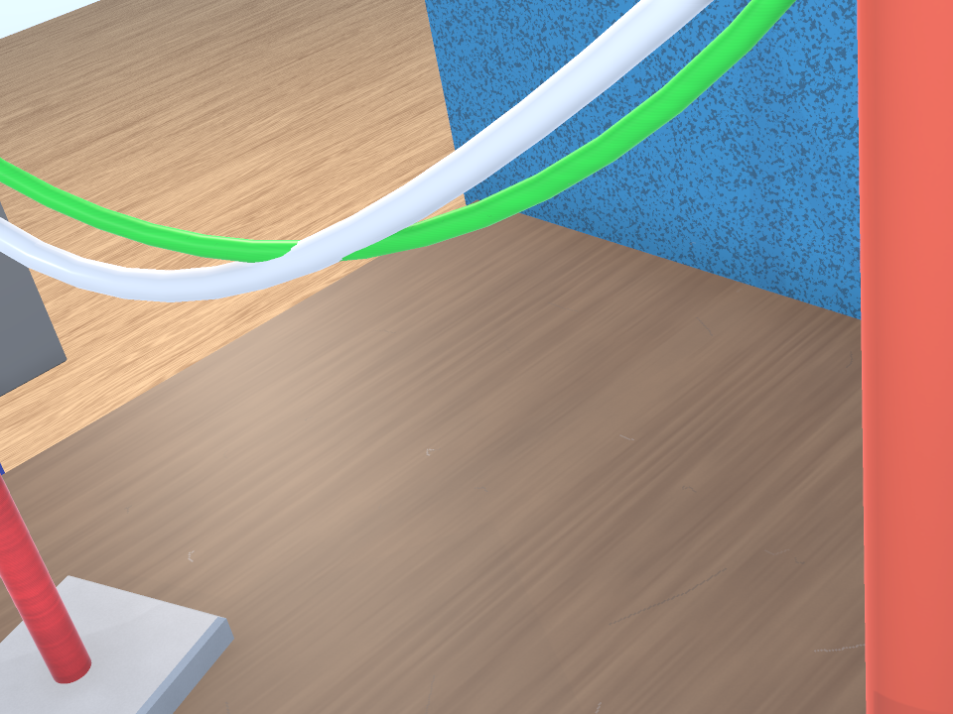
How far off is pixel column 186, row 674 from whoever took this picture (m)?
0.461

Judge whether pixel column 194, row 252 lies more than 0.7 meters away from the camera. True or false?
False.

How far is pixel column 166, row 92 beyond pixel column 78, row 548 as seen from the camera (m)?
3.222

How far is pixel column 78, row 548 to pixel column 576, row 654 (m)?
0.235

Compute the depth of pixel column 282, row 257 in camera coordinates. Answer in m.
0.287

